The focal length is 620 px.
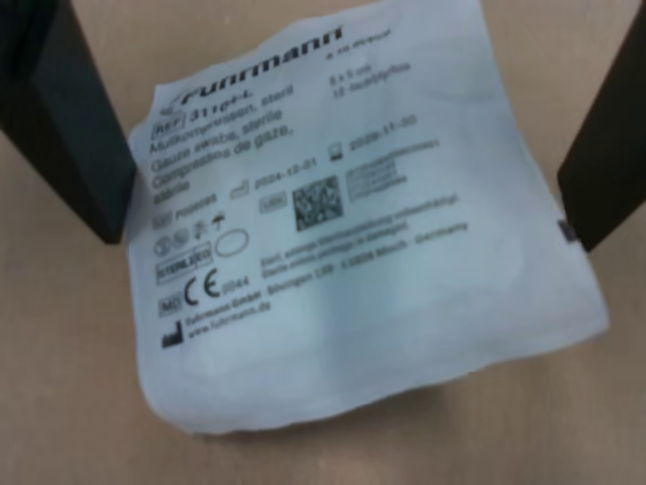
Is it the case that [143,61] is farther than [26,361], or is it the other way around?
[143,61]

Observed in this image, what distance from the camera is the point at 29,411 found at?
4.76 inches

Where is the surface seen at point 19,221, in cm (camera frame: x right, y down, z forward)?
(-6.8, -0.4, 14.0)

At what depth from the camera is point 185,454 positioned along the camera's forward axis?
0.119 metres

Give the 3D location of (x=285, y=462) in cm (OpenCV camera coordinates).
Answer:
(-0.8, 4.2, 11.9)

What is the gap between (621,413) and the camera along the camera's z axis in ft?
0.419

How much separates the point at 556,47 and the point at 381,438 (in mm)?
118

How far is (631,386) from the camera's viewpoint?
0.131m

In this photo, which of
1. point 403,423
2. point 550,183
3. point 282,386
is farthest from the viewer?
point 550,183

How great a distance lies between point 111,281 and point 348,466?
0.063 m

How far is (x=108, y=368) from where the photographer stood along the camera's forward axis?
126 millimetres

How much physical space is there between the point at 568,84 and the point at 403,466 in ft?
0.361

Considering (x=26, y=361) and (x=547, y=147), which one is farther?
(x=547, y=147)

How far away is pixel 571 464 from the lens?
122 millimetres

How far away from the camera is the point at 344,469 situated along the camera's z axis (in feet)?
0.390

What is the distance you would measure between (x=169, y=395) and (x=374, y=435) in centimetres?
4.1

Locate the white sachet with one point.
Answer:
(353, 243)

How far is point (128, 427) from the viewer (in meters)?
0.121
